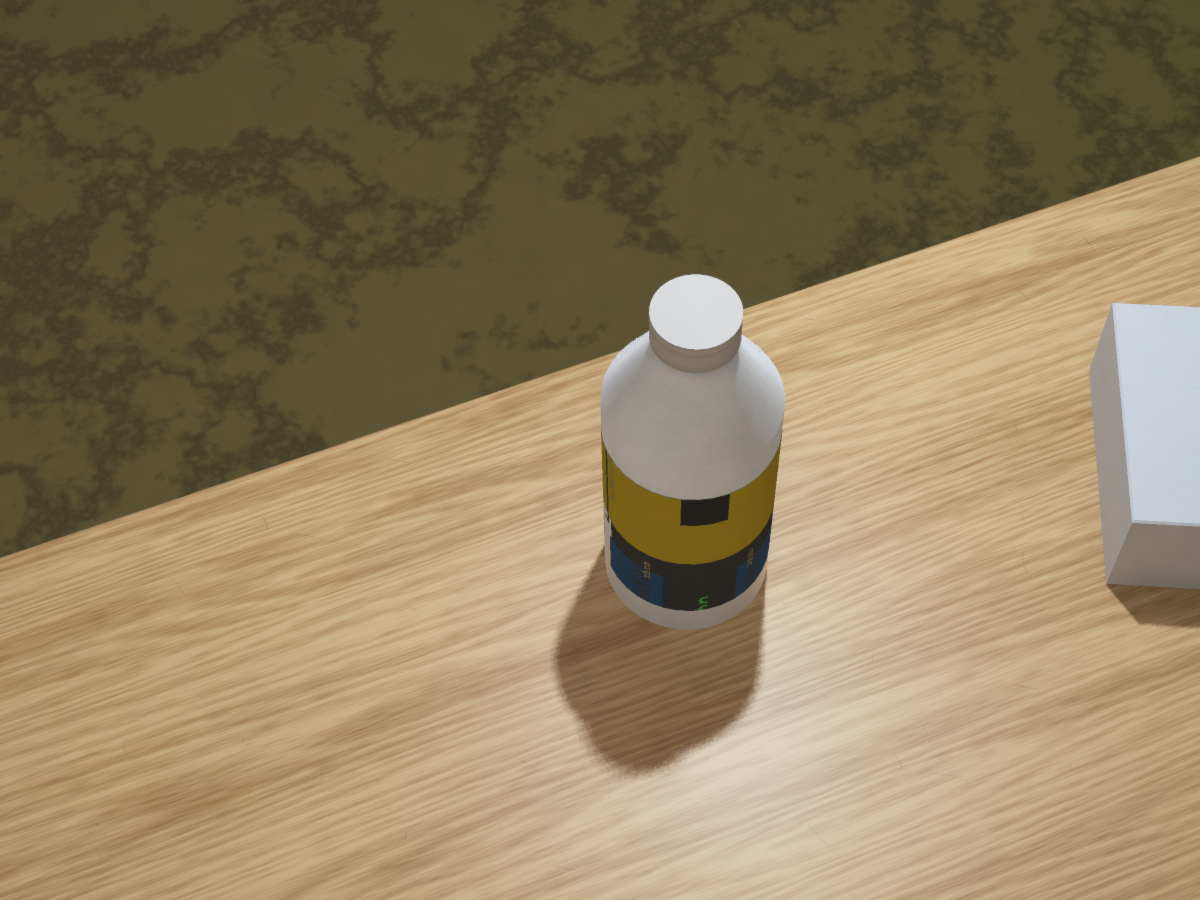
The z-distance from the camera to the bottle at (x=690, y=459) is 24.4 inches.
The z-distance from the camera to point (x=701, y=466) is 24.5 inches.
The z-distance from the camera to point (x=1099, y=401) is 29.6 inches.
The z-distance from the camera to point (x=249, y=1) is 82.0 inches.
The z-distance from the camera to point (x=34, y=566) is 28.9 inches.
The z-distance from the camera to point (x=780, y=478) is 29.6 inches.
